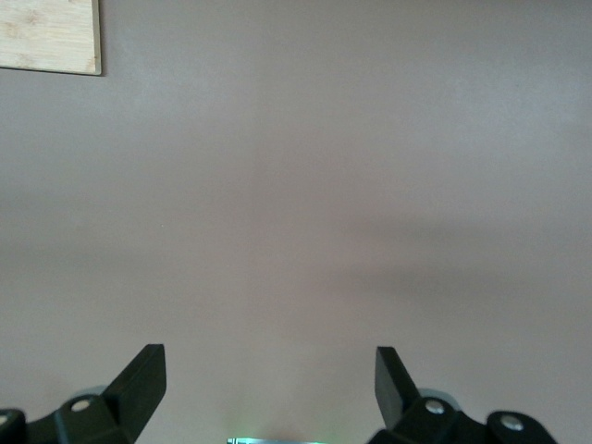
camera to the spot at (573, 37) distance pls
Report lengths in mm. about 513 millimetres
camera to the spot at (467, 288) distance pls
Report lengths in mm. about 608 millimetres
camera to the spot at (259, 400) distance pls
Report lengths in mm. about 660 millimetres
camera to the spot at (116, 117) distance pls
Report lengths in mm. about 534 millimetres
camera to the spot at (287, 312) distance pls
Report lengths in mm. about 616 millimetres
